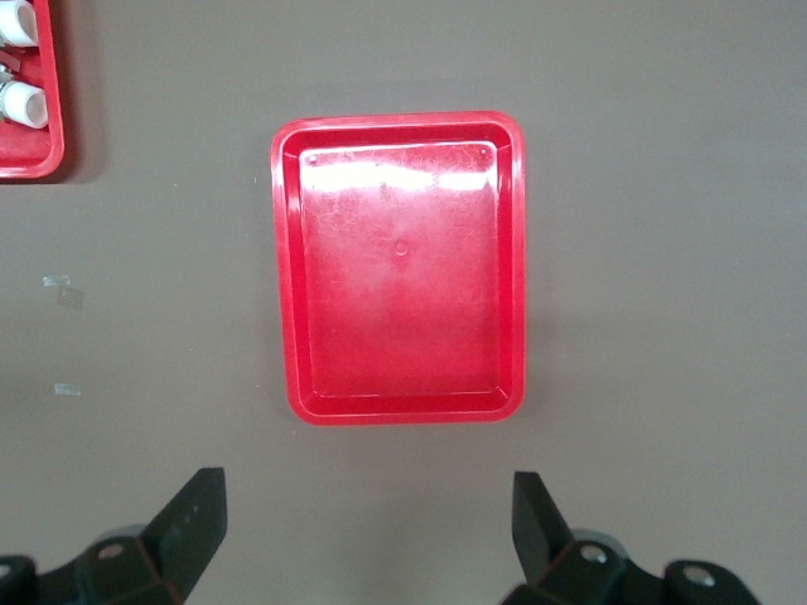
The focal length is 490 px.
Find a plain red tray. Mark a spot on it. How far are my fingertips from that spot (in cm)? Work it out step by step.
Where the fingertips would meet: at (374, 482), depth ≈ 16.4 cm
Plain red tray: at (397, 277), depth ≈ 55.4 cm
Ahead = object depth - fingertip depth = 55.4 - 16.4 = 39.0 cm
Right of the fingertips ≈ 0.1 cm
Down from the fingertips ≈ -9.0 cm
Total distance = √(ahead² + right² + down²) = √(39.0² + 0.1² + (-9.0)²) = 40.0 cm
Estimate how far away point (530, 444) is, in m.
0.58
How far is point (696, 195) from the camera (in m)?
0.53
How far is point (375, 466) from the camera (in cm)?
58.9
